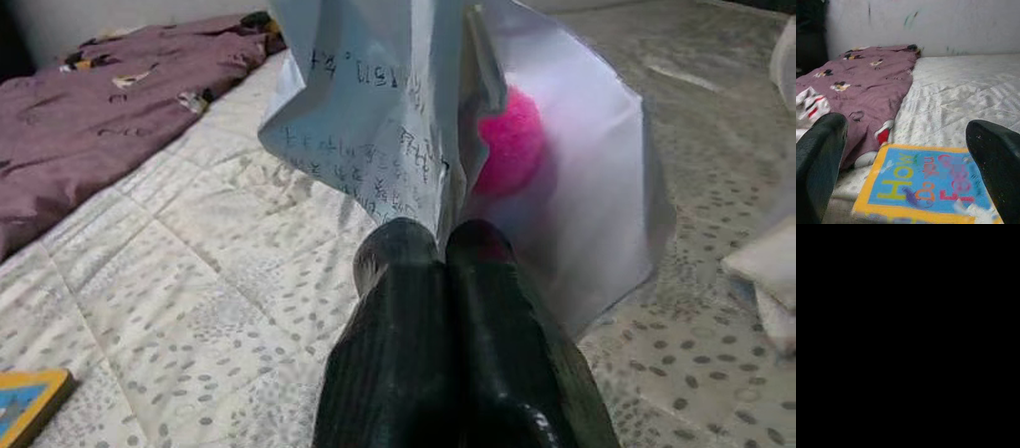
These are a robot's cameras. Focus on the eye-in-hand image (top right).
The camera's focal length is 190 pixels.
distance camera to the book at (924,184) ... 28.2 cm.
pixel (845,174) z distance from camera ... 32.5 cm.
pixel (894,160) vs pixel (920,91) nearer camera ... Pixel (894,160).
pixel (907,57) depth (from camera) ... 123.3 cm.
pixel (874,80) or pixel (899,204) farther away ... Pixel (874,80).
